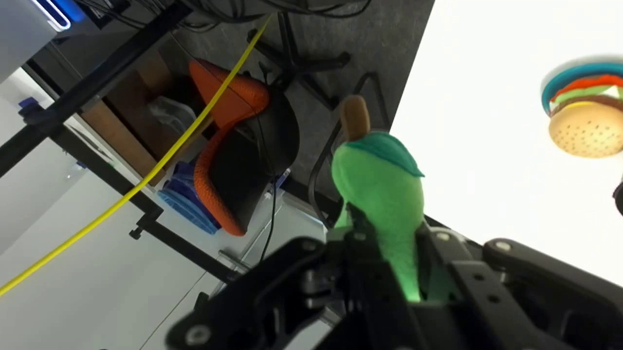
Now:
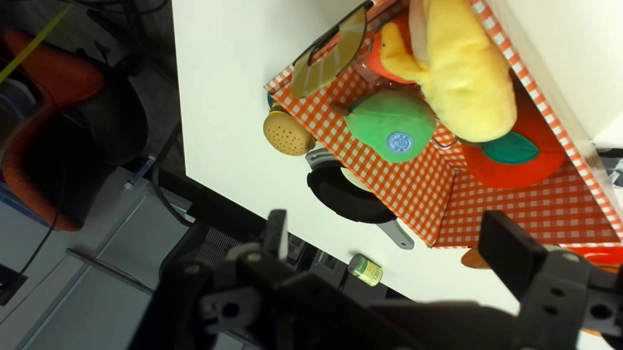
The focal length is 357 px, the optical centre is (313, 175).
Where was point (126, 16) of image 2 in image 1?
[282, 37]
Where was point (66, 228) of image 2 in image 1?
[234, 232]
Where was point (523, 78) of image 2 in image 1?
out of view
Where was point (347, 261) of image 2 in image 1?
hidden
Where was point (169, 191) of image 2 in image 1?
[303, 201]
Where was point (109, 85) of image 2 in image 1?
[272, 101]
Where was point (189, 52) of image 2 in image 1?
[439, 47]
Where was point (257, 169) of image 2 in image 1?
[475, 178]
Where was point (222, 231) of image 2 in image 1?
hidden
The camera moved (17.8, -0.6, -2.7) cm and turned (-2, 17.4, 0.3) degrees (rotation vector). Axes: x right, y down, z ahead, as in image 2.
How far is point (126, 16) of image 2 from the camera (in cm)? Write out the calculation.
Match in image 1: (282, 37)
Lens distortion: small
Corrected for the turn = (282, 37) rotated by (2, -17.4, -0.3) degrees = (164, 11)
Disparity in x = 164 - 126 = 38 px
Pixels from centre = 164 - 313 = -149 px
Depth = (focal length × move right - pixels from centre × move ahead) / disparity = (357 × 17.8 - (-149) × (-2.7)) / 38 = (6354.6 - 402.3) / 38 = 5952.3 / 38 = 156.6 cm
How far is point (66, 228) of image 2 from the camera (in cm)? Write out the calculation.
Match in image 1: (234, 232)
Lens distortion: small
Corrected for the turn = (234, 232) rotated by (2, -17.4, -0.3) degrees = (109, 226)
Disparity in x = 109 - 66 = 43 px
Pixels from centre = 109 - 313 = -204 px
Depth = (focal length × move right - pixels from centre × move ahead) / disparity = (357 × 17.8 - (-204) × (-2.7)) / 43 = (6354.6 - 550.8) / 43 = 5803.8 / 43 = 135.0 cm
